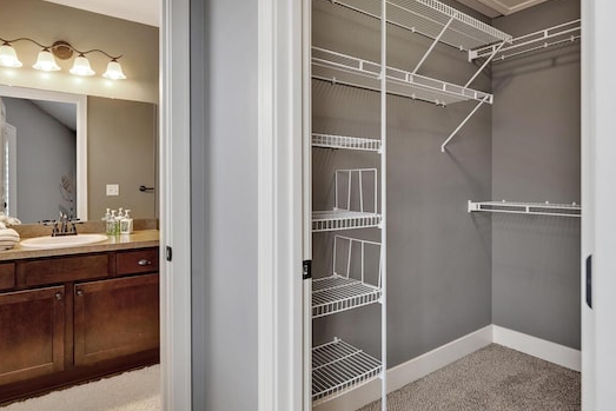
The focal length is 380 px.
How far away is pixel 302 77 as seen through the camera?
1.20 m

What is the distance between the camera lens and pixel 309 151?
4.05 feet

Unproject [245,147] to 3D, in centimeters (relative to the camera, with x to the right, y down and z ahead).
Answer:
(-22, -20, 129)

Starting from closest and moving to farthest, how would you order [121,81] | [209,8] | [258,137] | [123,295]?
[258,137] < [209,8] < [123,295] < [121,81]

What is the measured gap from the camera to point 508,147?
115 inches

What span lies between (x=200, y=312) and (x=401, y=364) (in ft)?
4.47

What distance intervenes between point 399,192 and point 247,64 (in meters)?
1.38

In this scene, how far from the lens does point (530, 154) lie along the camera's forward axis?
2.80m

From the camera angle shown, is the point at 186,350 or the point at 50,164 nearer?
the point at 186,350

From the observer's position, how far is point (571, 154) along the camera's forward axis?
259cm

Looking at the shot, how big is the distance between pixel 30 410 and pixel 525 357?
316 centimetres

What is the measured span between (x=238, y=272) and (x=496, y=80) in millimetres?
2607

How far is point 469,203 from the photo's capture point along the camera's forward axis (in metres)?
2.83

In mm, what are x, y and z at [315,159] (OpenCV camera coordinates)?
(32, -227, 1872)

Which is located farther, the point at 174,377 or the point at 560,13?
the point at 560,13

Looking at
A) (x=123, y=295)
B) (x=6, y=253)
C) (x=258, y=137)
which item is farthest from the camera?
(x=123, y=295)

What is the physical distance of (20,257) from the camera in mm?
2133

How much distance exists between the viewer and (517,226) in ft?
9.54

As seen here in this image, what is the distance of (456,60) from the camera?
269cm

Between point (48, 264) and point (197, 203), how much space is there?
1.33 meters

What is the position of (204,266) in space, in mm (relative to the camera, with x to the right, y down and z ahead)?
(-437, 255, 1596)

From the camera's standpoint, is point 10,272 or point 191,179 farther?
point 10,272

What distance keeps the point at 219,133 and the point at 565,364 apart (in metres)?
2.72
